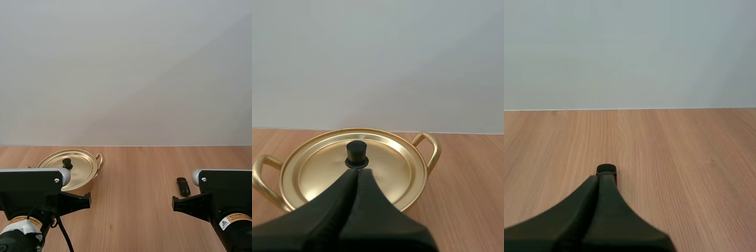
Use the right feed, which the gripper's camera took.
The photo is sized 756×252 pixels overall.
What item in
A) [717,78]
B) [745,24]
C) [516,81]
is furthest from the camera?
[717,78]

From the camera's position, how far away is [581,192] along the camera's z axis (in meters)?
0.089

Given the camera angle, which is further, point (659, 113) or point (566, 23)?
point (659, 113)

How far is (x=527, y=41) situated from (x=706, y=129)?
360 mm

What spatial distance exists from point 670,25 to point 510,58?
11.42 inches

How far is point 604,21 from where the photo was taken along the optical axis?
339 millimetres

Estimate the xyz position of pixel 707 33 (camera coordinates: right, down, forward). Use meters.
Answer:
(0.138, -0.165, 0.365)

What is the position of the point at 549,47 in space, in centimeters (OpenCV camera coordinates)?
(-14.2, -13.9, 35.5)

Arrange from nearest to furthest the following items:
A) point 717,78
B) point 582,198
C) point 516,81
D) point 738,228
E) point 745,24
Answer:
1. point 582,198
2. point 738,228
3. point 745,24
4. point 516,81
5. point 717,78

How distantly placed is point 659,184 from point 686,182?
3.8 centimetres

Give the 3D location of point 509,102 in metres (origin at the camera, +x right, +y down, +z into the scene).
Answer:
(-0.250, -0.048, 0.410)

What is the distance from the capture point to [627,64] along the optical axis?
38.5 cm

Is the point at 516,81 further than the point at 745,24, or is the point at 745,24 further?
the point at 516,81

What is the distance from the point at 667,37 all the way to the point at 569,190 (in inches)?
11.80

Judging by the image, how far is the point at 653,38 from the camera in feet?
1.188

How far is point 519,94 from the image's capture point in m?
0.402

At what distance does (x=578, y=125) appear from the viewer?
0.383m

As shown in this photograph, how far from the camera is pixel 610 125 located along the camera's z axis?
1.271 feet

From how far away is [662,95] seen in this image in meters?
0.429

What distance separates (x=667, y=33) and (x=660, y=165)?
22.9cm

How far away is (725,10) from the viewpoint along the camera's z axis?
1.133ft

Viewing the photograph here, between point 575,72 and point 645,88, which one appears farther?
point 645,88

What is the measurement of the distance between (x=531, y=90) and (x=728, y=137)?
38.6cm
